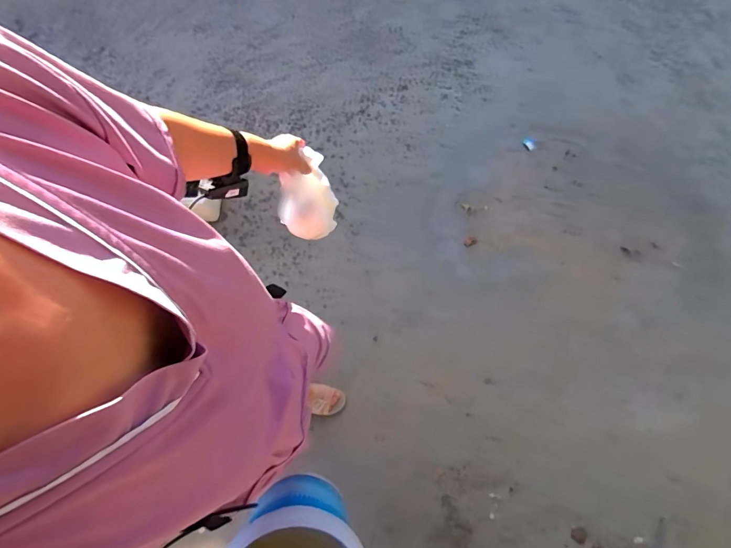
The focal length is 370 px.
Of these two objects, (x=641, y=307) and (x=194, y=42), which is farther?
(x=194, y=42)

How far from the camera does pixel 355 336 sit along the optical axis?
4.470 feet

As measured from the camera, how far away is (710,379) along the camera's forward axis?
1.216m

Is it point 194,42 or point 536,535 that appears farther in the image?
point 194,42

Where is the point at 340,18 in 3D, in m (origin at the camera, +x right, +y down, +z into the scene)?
(-0.118, -1.191, 1.742)

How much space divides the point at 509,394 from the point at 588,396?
0.278 meters

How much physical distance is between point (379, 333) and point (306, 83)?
1128 mm

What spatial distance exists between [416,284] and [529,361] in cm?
47.2

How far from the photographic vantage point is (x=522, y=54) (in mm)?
1720

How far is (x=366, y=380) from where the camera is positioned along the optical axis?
1.338 m

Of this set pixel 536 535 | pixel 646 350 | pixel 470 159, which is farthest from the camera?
pixel 470 159

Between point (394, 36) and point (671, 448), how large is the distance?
6.238 feet

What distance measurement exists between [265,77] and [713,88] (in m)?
1.937

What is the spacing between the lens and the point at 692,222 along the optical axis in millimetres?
1453

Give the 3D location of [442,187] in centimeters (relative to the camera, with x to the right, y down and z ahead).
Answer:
(31.0, -35.0, 150.7)

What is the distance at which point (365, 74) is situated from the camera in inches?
65.11

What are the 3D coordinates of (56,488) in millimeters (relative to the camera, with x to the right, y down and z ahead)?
(-142, 99, 173)

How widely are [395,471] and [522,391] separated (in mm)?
500

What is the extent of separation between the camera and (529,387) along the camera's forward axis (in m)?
1.266

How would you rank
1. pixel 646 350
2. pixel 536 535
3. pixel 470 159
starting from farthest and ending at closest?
1. pixel 470 159
2. pixel 646 350
3. pixel 536 535

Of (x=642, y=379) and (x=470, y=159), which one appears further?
(x=470, y=159)

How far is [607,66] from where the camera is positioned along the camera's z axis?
165.7 centimetres

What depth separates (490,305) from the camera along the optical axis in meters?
1.370
